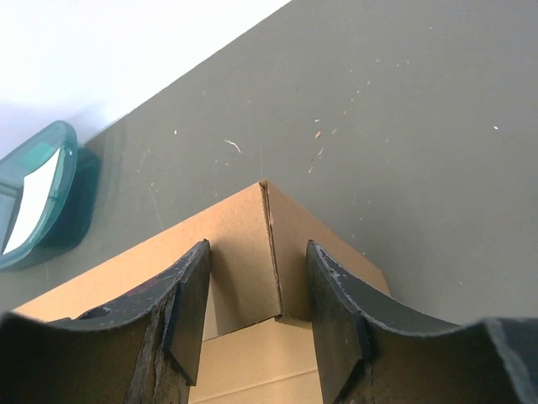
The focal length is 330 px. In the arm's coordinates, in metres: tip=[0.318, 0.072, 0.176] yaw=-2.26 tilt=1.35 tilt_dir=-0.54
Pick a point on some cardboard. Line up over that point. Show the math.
Cardboard: at (258, 231)
Where the gripper would land: (260, 249)
Gap right in the image ≈ 0.007 m
Gap up in the image ≈ 0.004 m
Image right, in the arm's axes = (cos(yaw), sin(yaw)) = (cos(-2.26), sin(-2.26)) = (-0.636, -0.772)
Image up, in the arm's axes = (-sin(yaw), cos(yaw)) = (0.772, -0.636)
Move = gap right × image right + gap up × image up = 0.007 × (-0.636, -0.772) + 0.004 × (0.772, -0.636) = (-0.001, -0.008) m
New position = tip + move = (0.318, 0.072) + (-0.001, -0.008) = (0.317, 0.064) m
Length of the move = √((-0.001)² + (-0.008)²) = 0.008 m
Already lined up (within 0.02 m)? 0.008 < 0.02, so yes
